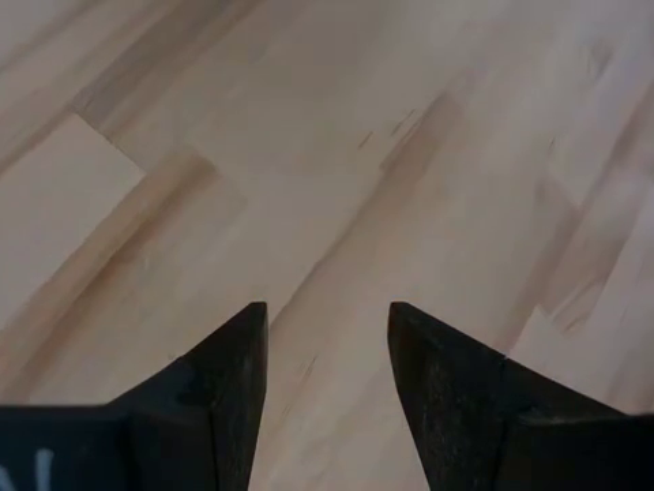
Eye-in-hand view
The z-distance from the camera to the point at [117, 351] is 7.6 inches.
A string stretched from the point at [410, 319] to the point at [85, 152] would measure 6.7 inches.
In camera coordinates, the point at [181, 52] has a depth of 8.5 inches.
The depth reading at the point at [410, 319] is 3.8 inches.
